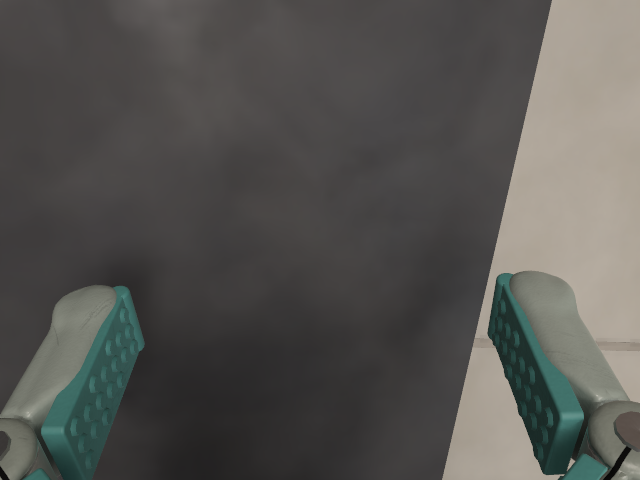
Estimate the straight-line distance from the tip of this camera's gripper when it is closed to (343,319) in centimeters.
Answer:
3.9

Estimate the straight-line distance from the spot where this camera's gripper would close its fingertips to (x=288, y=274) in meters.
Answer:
0.032

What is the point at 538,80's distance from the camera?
3.502ft

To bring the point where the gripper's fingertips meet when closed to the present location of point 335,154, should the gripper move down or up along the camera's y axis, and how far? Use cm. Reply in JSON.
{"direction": "up", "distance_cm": 3.4}

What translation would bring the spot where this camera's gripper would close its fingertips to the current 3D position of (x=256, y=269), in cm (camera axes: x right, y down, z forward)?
(-1.4, -0.6, 2.8)

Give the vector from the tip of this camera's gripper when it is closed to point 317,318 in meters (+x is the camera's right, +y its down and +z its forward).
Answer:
(0.001, 0.007, 0.036)

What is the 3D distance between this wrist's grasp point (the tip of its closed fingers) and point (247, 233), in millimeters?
33

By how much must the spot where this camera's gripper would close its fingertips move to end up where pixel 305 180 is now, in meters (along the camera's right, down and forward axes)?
(-0.002, -0.028, 0.024)

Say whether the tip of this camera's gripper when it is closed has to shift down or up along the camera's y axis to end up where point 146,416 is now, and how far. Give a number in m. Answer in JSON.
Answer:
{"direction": "down", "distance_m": 0.032}

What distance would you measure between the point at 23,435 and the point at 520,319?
81 millimetres

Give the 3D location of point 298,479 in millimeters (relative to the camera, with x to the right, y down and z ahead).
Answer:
(-6, 68, 170)

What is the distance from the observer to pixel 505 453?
1316 mm

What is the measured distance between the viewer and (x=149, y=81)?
12.9 centimetres

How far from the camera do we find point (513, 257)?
116.8 centimetres

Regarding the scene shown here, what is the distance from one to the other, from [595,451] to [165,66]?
0.108m

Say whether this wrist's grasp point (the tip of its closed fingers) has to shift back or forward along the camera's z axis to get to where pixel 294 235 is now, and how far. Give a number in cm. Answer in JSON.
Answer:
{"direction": "forward", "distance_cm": 2.8}

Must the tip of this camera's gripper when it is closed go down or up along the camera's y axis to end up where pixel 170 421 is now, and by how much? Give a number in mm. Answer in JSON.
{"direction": "down", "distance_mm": 34}

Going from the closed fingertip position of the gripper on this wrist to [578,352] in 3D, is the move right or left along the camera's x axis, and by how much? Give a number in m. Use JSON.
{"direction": "right", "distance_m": 0.043}

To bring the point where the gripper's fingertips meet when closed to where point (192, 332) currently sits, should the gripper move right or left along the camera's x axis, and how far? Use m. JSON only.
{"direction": "left", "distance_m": 0.031}

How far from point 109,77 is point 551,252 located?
46.18 inches
